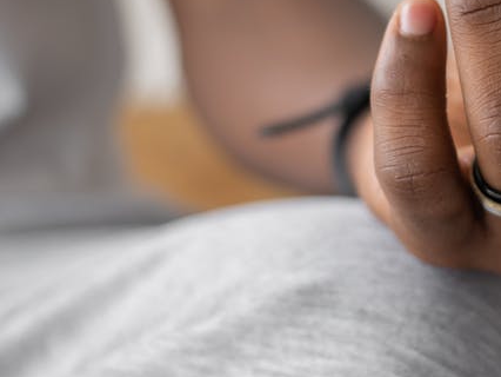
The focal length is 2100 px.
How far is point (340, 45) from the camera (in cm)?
66.4
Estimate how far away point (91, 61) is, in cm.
76.5
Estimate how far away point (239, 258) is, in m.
0.555
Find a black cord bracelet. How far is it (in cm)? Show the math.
Location: (346, 125)
Opposite edges: (333, 180), (359, 81)
Apparent size = sqrt((359 - 333)**2 + (180 - 81)**2) = 102 px
Real size ~ 3.0 cm
Depth = focal length * real size / apparent size = 2100 * 3.0 / 102 = 61.8 cm
